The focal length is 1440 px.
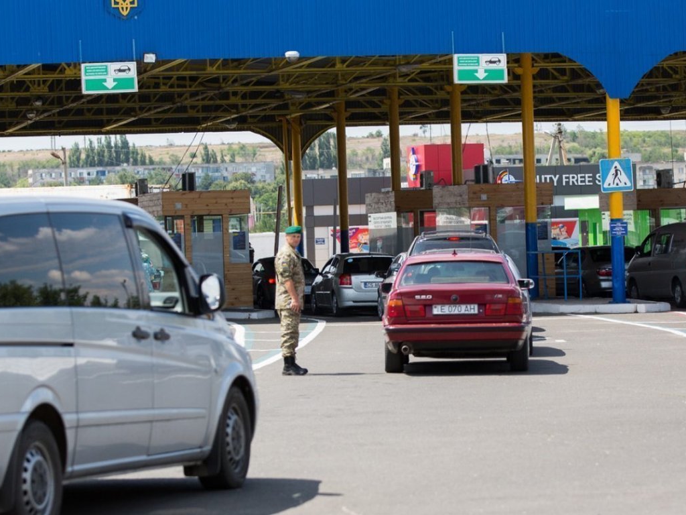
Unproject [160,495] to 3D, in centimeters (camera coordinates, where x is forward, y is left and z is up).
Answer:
(923, 117, -152)

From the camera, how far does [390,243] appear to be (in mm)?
46263

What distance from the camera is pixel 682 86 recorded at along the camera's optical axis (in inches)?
1770

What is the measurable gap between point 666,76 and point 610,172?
46.1ft

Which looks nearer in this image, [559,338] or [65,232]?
[65,232]

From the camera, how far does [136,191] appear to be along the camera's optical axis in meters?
41.1

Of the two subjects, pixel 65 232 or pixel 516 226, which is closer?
pixel 65 232

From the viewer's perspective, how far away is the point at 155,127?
172 feet

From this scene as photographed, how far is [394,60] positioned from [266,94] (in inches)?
425

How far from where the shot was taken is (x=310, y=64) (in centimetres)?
3808

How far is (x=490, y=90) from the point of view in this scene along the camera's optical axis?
46.8 m

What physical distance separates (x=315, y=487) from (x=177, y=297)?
5.00 feet

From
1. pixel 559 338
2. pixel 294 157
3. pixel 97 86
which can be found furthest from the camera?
pixel 294 157

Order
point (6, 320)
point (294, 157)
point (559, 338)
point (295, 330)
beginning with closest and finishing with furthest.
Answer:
point (6, 320), point (295, 330), point (559, 338), point (294, 157)

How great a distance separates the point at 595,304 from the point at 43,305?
84.8 feet

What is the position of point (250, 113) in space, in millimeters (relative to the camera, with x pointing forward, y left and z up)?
(49899, 3207, 4968)

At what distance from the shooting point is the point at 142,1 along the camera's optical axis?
30.3 m

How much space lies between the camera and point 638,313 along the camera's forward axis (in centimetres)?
3064

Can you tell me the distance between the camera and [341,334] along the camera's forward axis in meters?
26.1

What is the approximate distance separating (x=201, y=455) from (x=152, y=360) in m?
0.98

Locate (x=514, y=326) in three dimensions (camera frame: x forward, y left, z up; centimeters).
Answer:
(1702, -203, -81)

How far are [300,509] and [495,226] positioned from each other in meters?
29.5

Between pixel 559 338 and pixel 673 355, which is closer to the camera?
pixel 673 355
